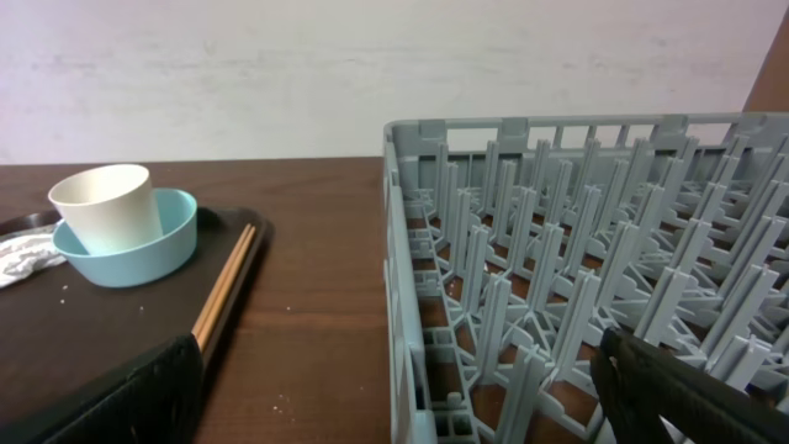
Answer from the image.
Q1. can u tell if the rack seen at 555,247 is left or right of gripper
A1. right

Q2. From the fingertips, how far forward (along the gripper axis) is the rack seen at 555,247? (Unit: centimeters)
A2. 17.3 centimeters

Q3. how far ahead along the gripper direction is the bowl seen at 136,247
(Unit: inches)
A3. 8.8 inches

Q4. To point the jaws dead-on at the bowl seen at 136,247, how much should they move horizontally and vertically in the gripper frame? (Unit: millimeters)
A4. left 217 millimeters, then down 89 millimeters

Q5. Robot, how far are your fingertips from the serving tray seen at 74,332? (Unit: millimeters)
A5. 336 millimeters

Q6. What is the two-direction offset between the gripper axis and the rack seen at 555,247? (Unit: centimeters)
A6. right 11.3 centimeters, then down 6.1 centimeters

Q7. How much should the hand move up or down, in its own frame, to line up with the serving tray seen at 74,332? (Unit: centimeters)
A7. down 13.9 centimeters

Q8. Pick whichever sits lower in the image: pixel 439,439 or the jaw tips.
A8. pixel 439,439

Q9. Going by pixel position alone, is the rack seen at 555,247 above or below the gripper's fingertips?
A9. above

